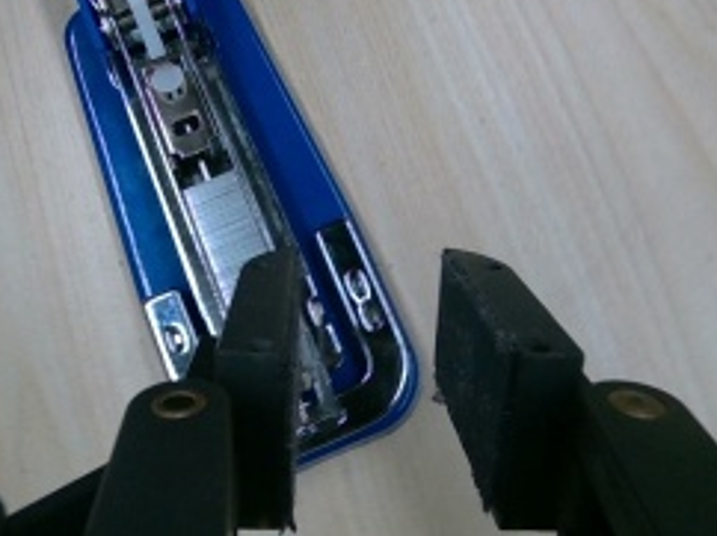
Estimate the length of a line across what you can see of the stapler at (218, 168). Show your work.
True size ≈ 5.2 cm
Edge pixels: (114, 212), (305, 132)
Size in the image = √((305 − 114)² + (212 − 132)²) = 207 px
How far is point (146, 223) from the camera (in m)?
0.159
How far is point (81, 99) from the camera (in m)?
0.172
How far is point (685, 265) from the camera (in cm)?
16.5
